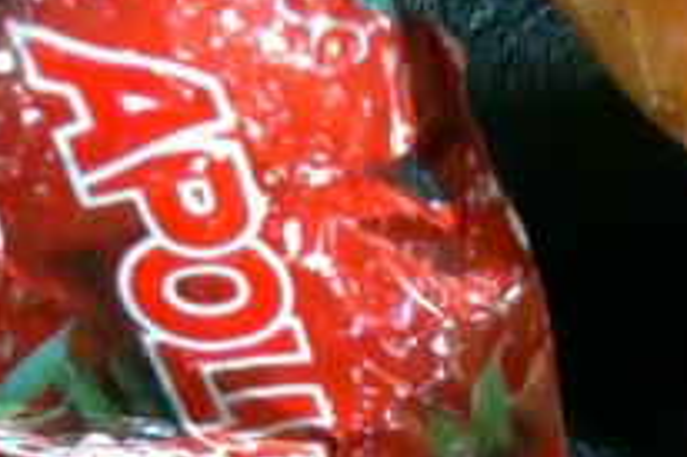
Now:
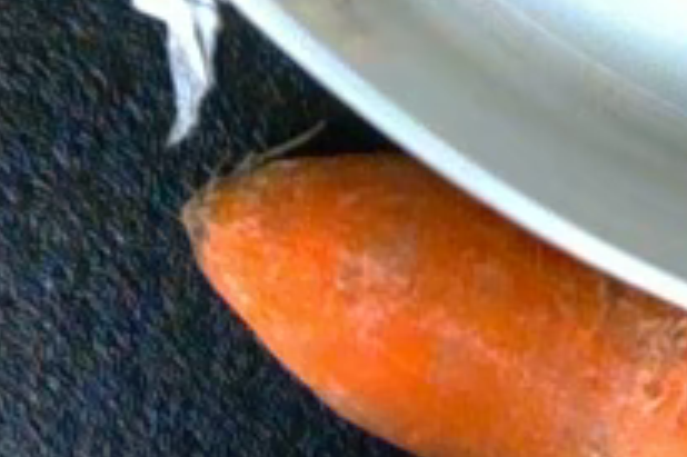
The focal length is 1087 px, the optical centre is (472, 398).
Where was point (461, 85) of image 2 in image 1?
out of view
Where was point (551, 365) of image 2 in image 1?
out of view
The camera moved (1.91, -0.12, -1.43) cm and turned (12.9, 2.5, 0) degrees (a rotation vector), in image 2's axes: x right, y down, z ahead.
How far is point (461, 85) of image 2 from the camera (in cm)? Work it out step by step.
In image 1: out of view, so can't triangulate
Depth by eye ≈ 6.8 cm
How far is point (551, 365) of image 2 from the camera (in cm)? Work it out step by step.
In image 1: out of view, so can't triangulate
Depth by eye ≈ 7.0 cm
